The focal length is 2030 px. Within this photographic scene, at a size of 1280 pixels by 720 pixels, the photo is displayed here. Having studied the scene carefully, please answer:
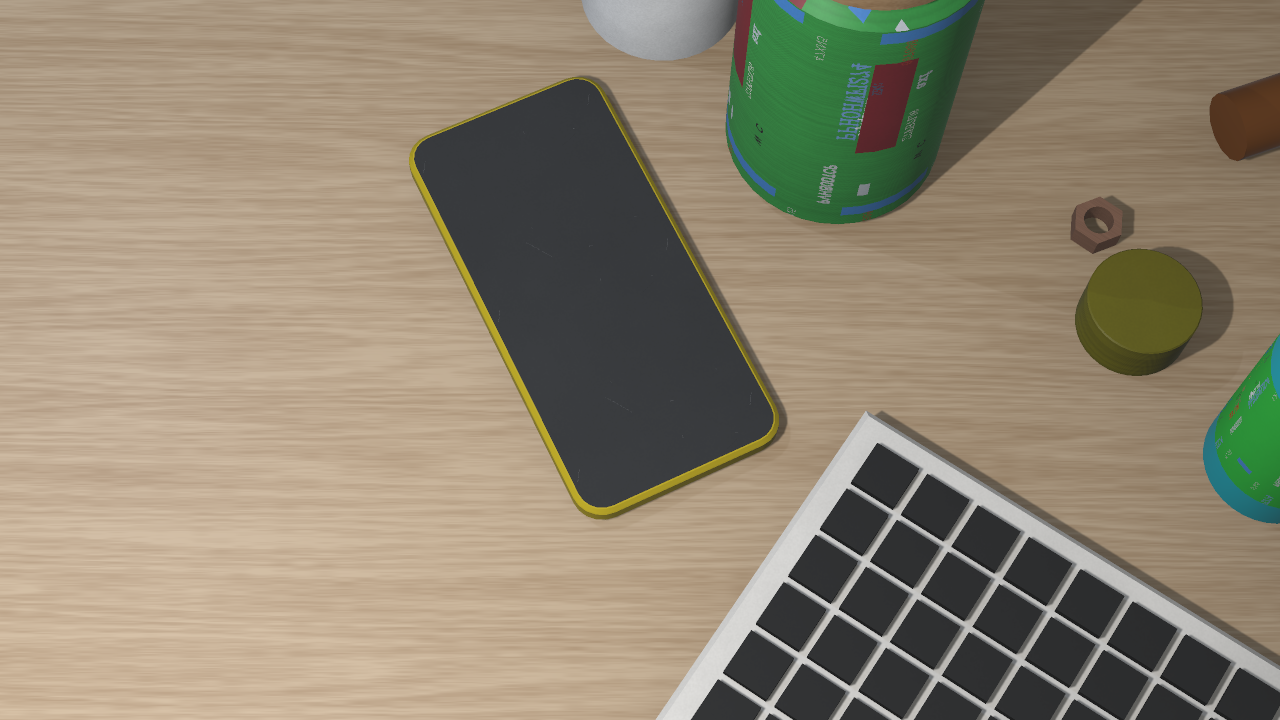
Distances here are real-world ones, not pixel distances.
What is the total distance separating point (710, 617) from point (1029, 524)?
0.11m

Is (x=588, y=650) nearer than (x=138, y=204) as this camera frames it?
Yes

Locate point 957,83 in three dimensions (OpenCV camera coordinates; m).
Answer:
(0.103, -0.090, 0.657)

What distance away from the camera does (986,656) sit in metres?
0.63

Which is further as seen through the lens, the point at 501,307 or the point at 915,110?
the point at 501,307

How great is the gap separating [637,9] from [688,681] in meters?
0.23

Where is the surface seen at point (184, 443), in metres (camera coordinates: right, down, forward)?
(-0.152, 0.028, 0.676)

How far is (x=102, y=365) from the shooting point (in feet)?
2.25

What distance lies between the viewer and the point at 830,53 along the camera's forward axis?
60.5 centimetres

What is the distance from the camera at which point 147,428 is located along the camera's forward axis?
0.68 metres

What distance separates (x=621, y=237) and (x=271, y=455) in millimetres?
140

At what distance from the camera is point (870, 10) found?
587 millimetres

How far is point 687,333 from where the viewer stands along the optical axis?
0.69 meters

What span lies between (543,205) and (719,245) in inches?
2.48

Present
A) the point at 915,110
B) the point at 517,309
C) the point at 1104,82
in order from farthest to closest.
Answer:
1. the point at 1104,82
2. the point at 517,309
3. the point at 915,110

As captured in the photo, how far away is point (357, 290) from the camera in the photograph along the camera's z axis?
27.49 inches

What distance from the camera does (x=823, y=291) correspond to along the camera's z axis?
2.299ft
